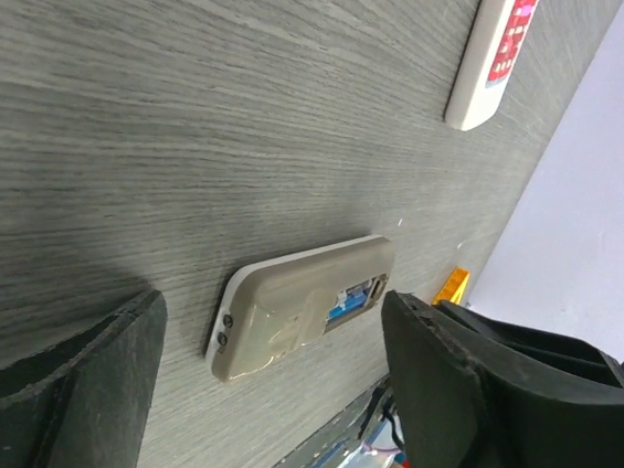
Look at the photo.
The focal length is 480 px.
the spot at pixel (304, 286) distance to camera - 191 millimetres.
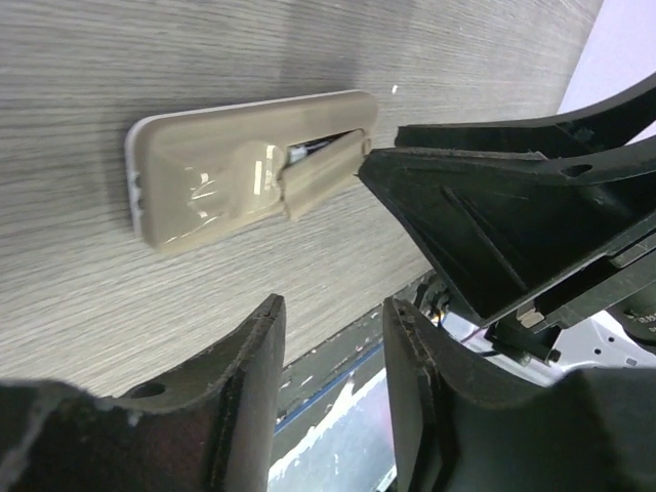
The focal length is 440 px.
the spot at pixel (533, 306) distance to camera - 167 millimetres.
